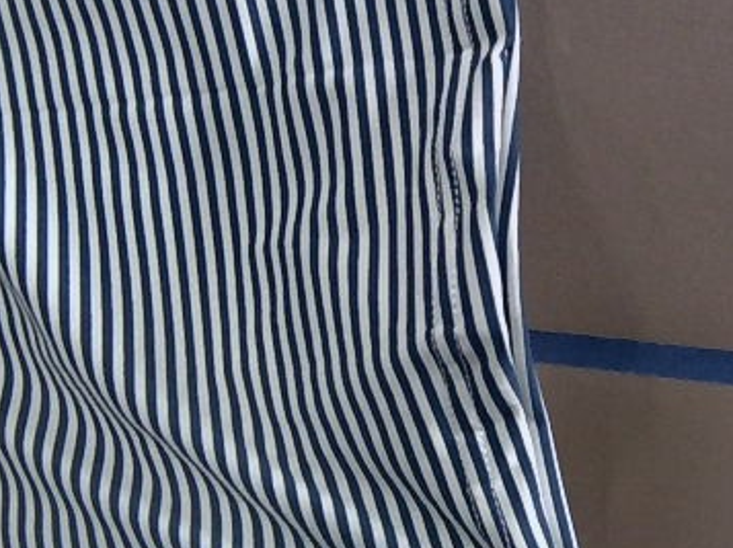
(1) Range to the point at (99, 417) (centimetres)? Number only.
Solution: 30.0
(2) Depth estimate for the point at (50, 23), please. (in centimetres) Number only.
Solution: 31.2
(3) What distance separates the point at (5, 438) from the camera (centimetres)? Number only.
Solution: 31.1
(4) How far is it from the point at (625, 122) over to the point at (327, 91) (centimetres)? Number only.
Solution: 8.8
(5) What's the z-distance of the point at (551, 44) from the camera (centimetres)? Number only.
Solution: 28.2
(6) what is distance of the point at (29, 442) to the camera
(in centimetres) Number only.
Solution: 30.8
